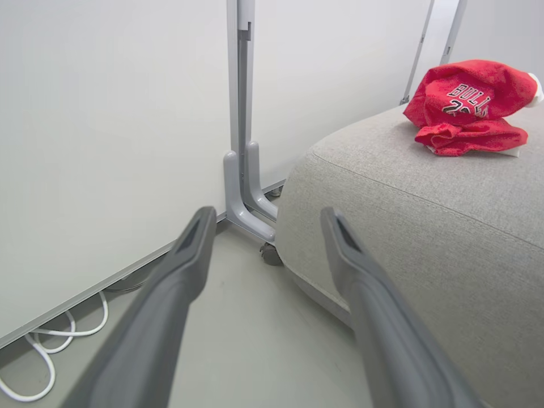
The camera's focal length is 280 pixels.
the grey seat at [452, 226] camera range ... 0.30 m
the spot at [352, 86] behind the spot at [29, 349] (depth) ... 0.46 m
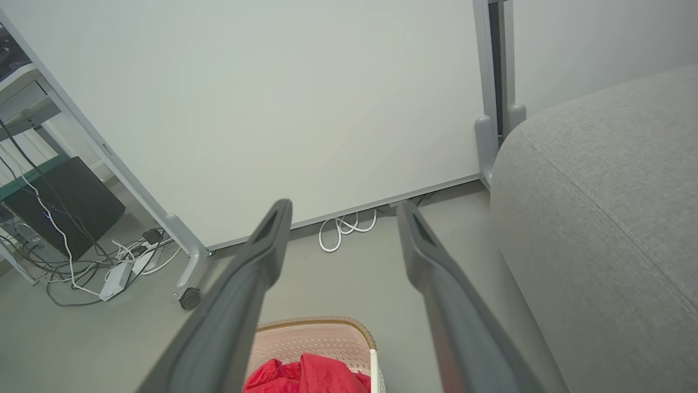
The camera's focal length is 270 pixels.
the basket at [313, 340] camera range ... 0.48 m
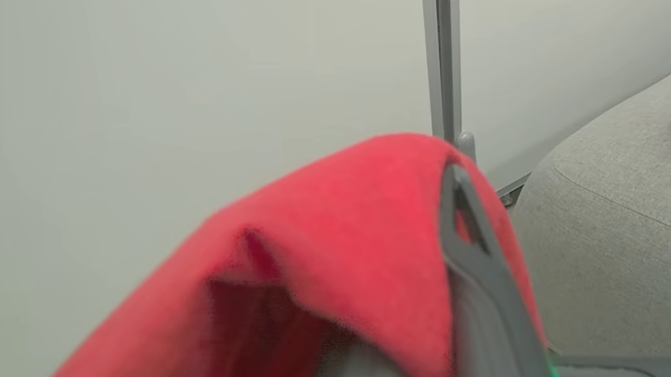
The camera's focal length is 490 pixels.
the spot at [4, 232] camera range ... 0.49 m
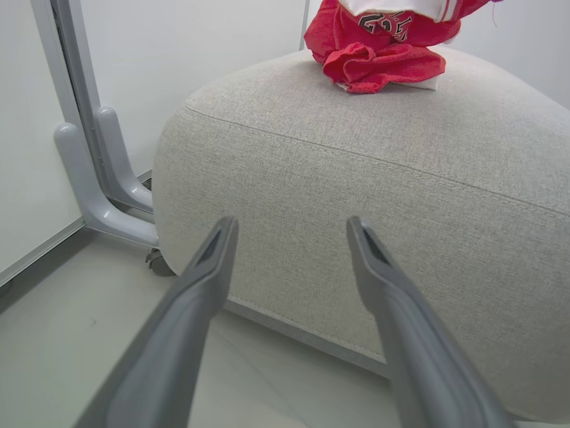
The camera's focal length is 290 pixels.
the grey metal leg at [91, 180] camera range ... 0.51 m
